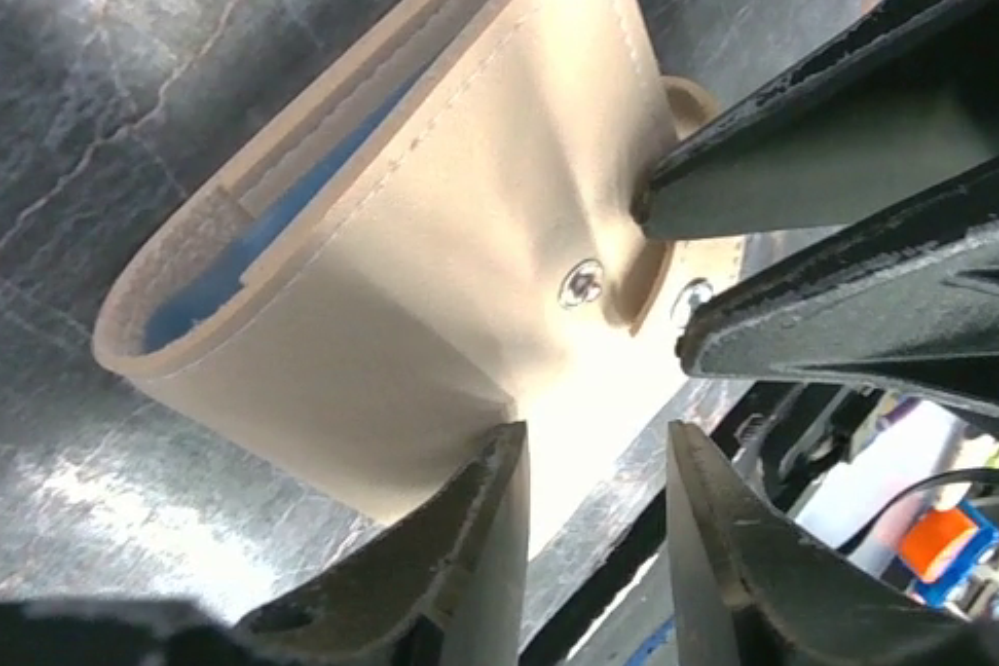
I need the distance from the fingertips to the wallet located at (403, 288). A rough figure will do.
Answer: Approximately 52 mm.
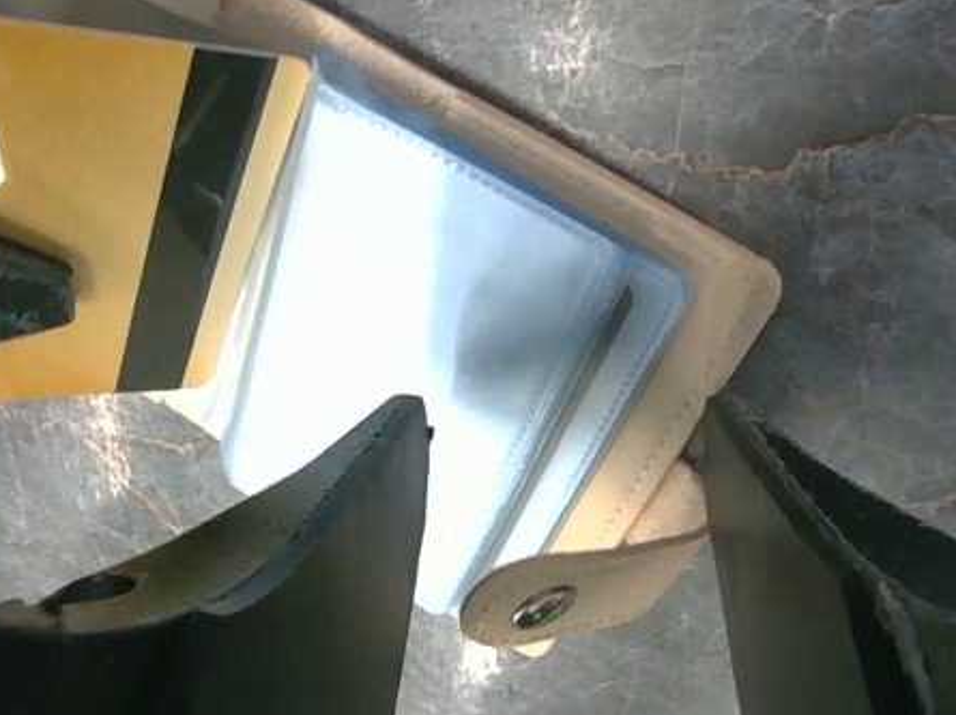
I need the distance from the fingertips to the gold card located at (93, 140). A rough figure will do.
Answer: Approximately 85 mm.
